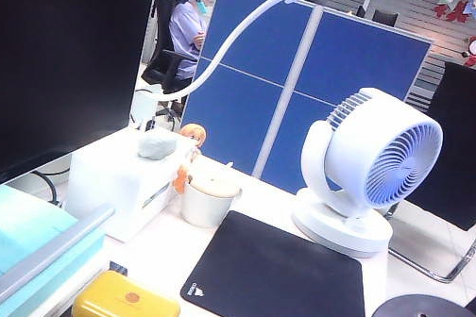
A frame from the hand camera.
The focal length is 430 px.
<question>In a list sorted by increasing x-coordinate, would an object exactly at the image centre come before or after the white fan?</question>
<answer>Before</answer>
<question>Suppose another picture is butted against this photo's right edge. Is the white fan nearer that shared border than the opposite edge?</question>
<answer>Yes</answer>
